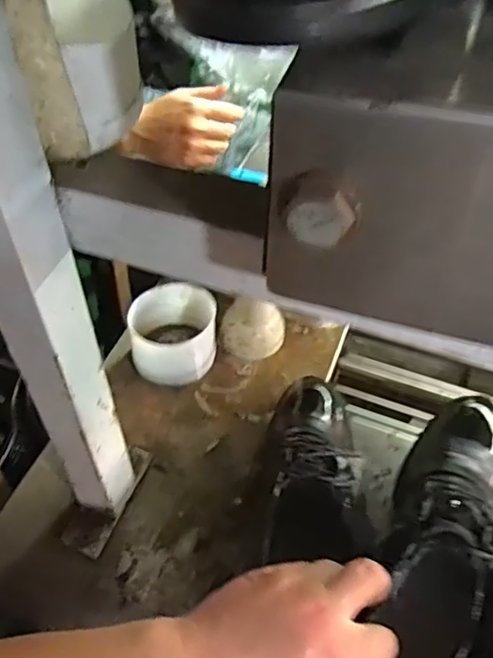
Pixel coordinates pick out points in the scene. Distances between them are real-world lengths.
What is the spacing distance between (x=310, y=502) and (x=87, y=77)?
312 millimetres

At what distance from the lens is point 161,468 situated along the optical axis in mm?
550

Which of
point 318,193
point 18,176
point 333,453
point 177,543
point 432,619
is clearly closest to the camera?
point 318,193

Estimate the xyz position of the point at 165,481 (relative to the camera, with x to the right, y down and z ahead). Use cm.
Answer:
(-7.7, 14.5, 54.2)

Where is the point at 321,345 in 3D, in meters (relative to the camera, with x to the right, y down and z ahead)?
(0.081, 0.019, 0.663)

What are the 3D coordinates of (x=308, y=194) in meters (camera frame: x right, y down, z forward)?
(0.020, -0.045, 0.202)

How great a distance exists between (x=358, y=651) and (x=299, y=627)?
3.6 centimetres

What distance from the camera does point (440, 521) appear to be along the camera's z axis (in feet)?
1.294

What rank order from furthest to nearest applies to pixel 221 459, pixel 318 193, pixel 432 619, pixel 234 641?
pixel 221 459 → pixel 432 619 → pixel 234 641 → pixel 318 193

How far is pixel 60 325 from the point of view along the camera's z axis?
325mm

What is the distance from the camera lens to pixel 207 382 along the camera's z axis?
617 millimetres

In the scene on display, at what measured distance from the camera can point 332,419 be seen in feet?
1.868

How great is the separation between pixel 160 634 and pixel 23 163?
0.272 meters

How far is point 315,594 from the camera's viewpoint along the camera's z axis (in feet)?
1.157

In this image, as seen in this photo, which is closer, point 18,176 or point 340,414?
point 18,176

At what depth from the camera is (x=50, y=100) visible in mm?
256

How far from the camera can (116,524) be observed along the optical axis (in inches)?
20.02

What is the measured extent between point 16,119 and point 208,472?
38.9 cm

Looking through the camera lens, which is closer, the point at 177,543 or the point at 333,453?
the point at 333,453

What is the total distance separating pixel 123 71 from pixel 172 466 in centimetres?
37.5

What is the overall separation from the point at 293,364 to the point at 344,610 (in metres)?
0.320

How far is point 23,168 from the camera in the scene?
0.835ft

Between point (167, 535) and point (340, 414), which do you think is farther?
point (340, 414)
